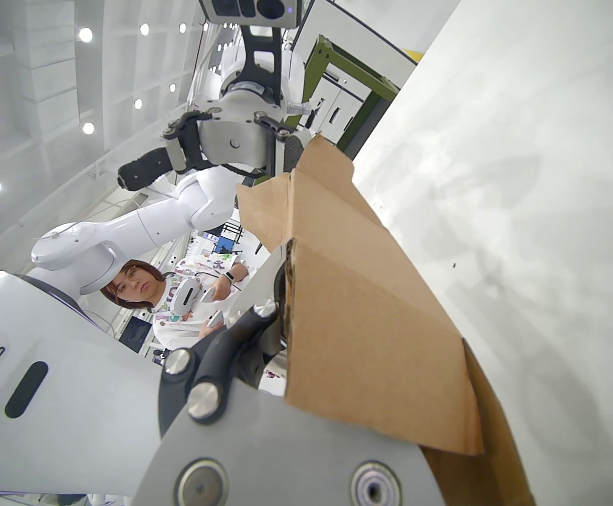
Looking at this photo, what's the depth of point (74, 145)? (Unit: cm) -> roughly 373.1 centimeters
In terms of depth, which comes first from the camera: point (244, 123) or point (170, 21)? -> point (244, 123)
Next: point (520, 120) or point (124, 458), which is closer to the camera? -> point (520, 120)
